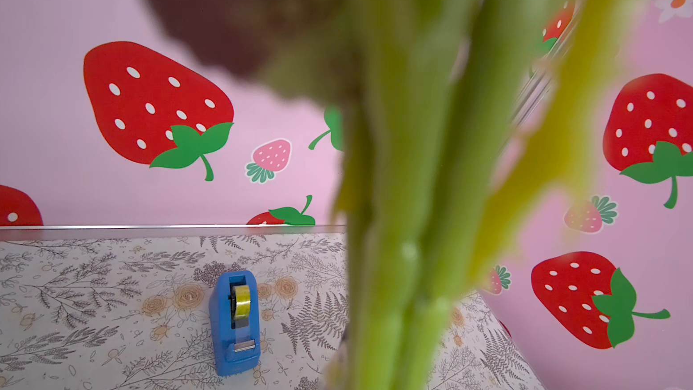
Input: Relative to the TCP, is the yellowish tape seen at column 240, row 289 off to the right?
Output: No.
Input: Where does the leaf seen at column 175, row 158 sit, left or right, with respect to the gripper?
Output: Left.
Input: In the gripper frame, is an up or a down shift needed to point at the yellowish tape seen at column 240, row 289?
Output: Down.
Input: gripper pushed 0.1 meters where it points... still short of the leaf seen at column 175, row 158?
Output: Yes.
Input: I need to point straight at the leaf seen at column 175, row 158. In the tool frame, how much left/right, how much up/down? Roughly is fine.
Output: Left 0.28 meters / down 0.10 meters.
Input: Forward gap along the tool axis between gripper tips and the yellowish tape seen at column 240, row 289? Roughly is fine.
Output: ~0.23 meters.
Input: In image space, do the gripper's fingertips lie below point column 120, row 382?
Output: No.
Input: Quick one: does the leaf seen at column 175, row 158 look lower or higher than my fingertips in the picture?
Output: Higher.
